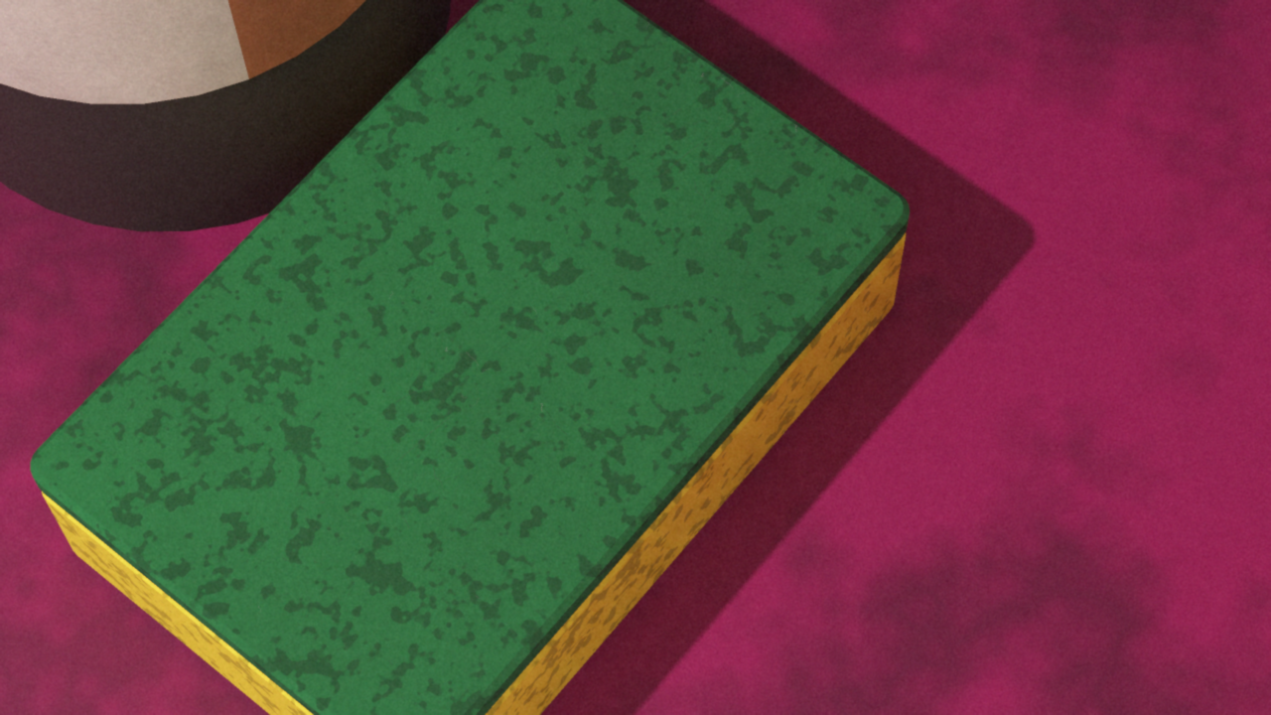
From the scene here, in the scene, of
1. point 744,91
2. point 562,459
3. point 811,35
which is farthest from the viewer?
point 811,35

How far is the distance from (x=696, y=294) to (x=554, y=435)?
30 millimetres

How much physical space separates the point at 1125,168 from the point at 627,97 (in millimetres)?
85

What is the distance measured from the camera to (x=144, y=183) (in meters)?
0.416

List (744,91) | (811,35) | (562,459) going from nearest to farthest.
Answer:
(562,459) → (744,91) → (811,35)

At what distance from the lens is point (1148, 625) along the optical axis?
401mm

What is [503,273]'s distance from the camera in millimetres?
391

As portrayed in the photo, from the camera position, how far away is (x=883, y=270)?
40.1 centimetres

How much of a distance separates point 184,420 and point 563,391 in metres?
0.053

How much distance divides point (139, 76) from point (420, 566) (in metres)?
0.081

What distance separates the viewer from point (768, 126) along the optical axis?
15.79 inches

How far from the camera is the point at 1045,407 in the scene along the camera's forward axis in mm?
416

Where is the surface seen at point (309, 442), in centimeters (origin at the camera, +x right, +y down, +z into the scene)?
(-4.5, 1.2, 38.0)

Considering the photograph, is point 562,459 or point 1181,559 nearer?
point 562,459

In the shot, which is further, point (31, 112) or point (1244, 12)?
point (1244, 12)

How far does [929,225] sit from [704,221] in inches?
1.98

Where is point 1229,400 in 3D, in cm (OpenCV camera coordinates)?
(9.0, 0.7, 41.6)

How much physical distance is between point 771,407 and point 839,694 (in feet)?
0.141

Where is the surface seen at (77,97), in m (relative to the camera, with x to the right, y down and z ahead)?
(-0.080, -0.037, 0.393)

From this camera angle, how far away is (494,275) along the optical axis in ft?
1.283

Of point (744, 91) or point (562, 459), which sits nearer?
point (562, 459)

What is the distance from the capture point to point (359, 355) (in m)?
0.386

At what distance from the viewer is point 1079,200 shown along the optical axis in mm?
431
